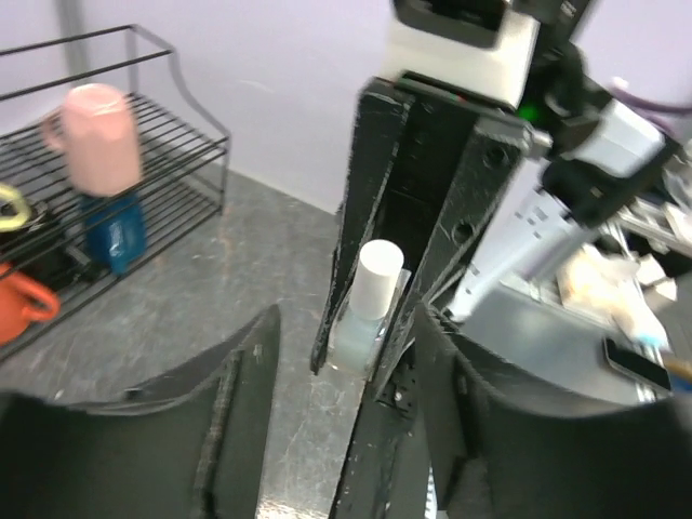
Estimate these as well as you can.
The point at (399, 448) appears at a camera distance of 580 mm.
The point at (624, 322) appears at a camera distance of 882 mm.
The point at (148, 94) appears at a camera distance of 832 mm.
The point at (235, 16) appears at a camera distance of 697 mm.
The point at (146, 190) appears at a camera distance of 737 mm.
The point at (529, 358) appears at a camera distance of 764 mm.
